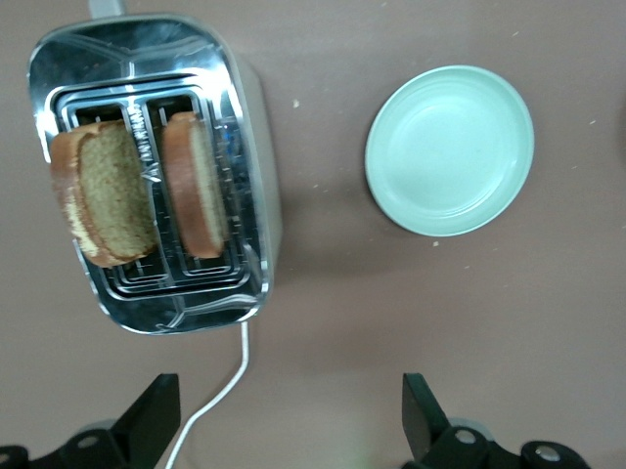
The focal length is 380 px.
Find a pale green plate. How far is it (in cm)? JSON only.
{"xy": [451, 142], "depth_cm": 46.2}
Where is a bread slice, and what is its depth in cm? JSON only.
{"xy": [99, 186], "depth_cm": 26.5}
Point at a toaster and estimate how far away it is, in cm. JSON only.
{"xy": [133, 68], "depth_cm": 26.5}
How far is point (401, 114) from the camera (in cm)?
44.6
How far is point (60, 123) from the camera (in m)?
0.27
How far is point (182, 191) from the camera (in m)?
0.25
